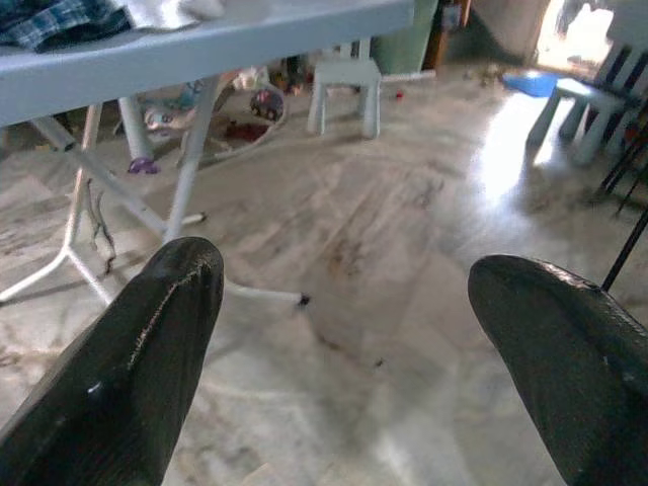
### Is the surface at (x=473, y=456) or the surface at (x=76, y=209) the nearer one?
the surface at (x=473, y=456)

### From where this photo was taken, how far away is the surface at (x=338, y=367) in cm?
97.4 centimeters

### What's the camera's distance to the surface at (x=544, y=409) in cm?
7.6 centimeters

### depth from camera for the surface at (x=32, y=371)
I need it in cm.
92.1 centimeters

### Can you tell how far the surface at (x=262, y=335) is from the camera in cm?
102.5 centimeters

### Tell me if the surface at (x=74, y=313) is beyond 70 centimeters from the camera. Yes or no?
yes

